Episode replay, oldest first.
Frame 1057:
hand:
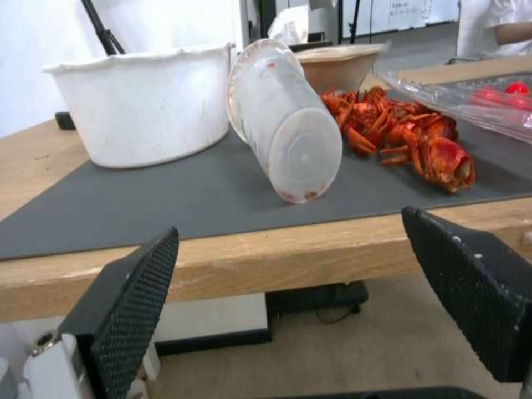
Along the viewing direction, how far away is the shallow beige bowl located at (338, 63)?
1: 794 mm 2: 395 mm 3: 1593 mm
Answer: 2
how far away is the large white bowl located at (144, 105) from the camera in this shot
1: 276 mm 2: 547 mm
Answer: 1
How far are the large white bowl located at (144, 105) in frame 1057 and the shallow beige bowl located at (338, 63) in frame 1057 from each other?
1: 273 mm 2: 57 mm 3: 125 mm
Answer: 1
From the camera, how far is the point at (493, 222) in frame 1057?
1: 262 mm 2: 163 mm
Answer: 2
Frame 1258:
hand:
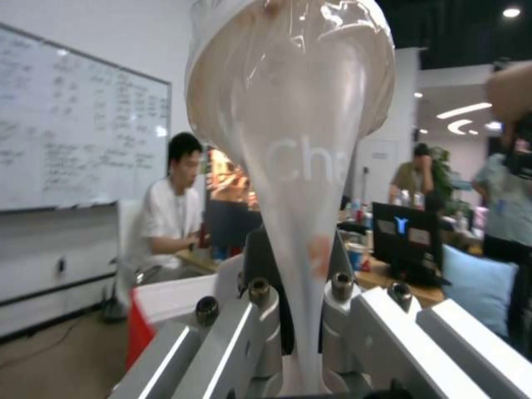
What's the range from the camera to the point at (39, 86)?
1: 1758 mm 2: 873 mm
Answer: 1
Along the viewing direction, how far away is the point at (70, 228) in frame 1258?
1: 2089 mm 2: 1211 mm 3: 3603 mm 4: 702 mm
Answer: 1
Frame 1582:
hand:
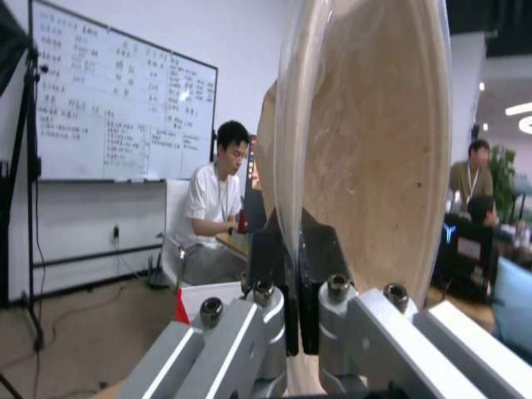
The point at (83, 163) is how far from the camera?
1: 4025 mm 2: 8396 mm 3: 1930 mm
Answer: 3
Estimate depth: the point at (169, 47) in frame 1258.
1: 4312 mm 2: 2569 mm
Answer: 2
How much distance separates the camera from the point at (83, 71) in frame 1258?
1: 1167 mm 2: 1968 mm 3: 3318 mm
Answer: 2
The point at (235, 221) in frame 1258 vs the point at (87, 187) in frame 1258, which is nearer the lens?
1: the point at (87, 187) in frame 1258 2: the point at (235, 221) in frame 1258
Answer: 2
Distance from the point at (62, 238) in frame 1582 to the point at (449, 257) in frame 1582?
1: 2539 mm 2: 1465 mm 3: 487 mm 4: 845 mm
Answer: 1
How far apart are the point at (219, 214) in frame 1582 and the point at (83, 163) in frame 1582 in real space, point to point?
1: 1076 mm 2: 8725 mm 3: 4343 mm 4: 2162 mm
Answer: 1
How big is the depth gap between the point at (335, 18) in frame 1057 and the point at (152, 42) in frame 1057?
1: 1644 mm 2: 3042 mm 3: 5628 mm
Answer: 1
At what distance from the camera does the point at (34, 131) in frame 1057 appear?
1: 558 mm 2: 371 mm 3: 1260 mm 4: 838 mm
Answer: 1
